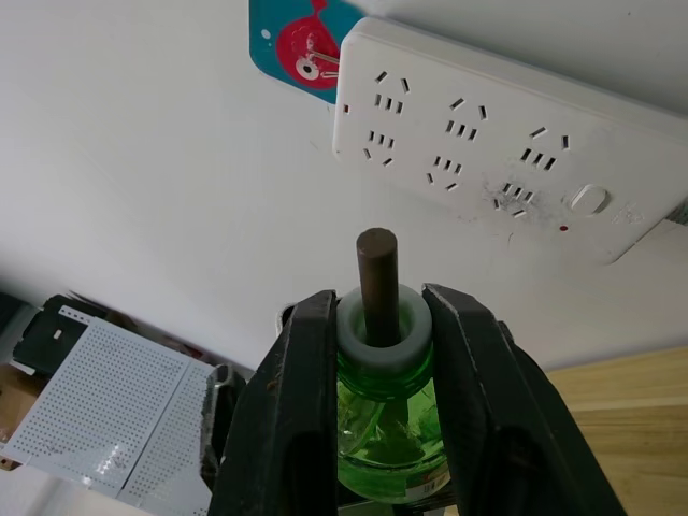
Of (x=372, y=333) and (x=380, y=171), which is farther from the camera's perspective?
(x=380, y=171)

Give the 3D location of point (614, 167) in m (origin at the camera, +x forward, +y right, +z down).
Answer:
(0.184, 0.121, -0.041)

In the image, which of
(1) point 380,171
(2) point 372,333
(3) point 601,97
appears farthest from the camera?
(1) point 380,171

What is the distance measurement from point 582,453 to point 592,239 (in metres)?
0.187

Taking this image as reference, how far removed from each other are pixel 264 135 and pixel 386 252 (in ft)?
0.881

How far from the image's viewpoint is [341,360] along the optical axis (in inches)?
3.45

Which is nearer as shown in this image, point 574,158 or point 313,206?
point 574,158

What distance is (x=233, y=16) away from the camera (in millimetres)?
237

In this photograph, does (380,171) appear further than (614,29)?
Yes

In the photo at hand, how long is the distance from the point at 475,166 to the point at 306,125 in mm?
128

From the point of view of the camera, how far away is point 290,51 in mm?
240

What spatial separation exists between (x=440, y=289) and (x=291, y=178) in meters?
0.280

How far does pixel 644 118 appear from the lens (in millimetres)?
169

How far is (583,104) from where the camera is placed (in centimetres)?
17.3

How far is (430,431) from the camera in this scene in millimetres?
93

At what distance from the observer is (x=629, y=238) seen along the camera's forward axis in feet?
0.677

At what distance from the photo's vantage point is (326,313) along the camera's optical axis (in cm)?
8.5

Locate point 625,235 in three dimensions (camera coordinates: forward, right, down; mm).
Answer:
(207, 142, -11)

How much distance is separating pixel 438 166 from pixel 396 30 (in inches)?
2.86

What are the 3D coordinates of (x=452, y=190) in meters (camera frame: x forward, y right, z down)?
(0.238, 0.062, -0.038)

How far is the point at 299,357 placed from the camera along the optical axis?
72 millimetres

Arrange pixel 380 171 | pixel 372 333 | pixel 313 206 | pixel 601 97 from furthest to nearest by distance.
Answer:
pixel 313 206
pixel 380 171
pixel 601 97
pixel 372 333

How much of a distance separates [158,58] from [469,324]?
29.8cm
